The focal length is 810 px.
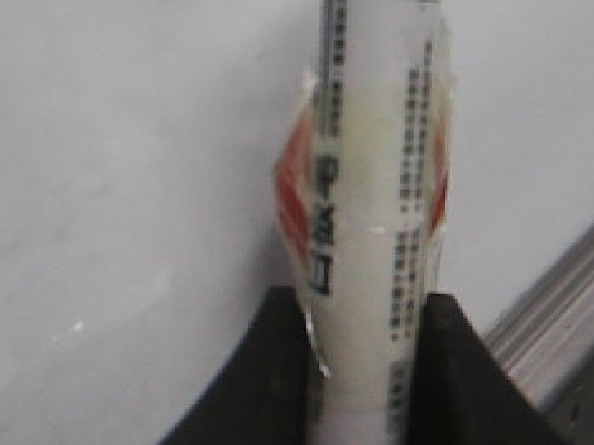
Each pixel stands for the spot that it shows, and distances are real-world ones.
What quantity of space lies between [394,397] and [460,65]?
8.3 cm

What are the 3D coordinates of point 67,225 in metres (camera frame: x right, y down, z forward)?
(-0.038, 0.000, 0.140)

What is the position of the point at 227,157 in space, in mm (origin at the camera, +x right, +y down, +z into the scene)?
(-13, -12, 150)

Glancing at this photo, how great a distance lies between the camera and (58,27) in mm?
140

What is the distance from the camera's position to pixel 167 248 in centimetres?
14.6

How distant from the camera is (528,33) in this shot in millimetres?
175

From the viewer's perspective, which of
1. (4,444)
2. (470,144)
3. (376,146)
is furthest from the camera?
(470,144)

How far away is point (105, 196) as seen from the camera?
5.61 inches

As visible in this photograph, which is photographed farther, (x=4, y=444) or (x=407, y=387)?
(x=4, y=444)

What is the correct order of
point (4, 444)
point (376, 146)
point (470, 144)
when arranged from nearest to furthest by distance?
point (376, 146), point (4, 444), point (470, 144)

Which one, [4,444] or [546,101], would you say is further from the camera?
[546,101]

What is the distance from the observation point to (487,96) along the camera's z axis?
17.1 cm

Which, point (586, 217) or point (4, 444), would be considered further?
point (586, 217)

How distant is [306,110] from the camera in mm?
127

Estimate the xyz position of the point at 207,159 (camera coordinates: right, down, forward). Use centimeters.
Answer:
(-1.6, -1.1, 14.9)

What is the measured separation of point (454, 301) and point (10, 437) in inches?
2.89

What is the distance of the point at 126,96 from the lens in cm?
14.4

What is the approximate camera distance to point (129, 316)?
144mm

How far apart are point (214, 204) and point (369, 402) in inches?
2.12

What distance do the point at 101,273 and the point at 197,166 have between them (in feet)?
0.080

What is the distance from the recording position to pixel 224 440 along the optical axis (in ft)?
0.265
